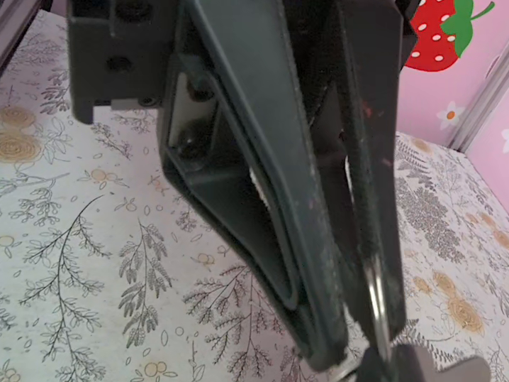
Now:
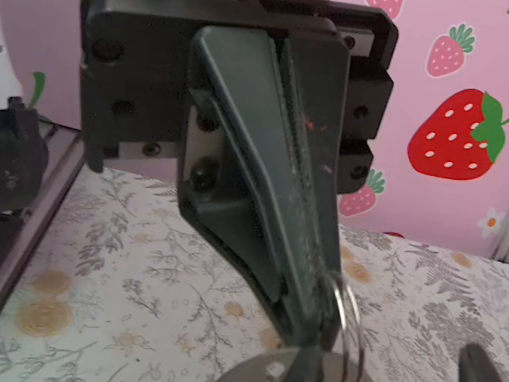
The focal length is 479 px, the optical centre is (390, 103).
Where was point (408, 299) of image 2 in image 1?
hidden
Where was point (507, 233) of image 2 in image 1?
[464, 127]
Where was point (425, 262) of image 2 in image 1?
hidden
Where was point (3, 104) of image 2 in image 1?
out of view
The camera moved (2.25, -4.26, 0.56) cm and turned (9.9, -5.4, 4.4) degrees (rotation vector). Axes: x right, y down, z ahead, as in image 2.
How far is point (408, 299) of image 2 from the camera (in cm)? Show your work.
Same point in image 1: hidden, so can't triangulate
Depth by eye ~ 64.5 cm
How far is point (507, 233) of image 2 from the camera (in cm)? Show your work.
Same point in image 1: (464, 127)
Lens distortion: small, but non-square pixels can throw off triangulation
Depth by eye ~ 93.5 cm
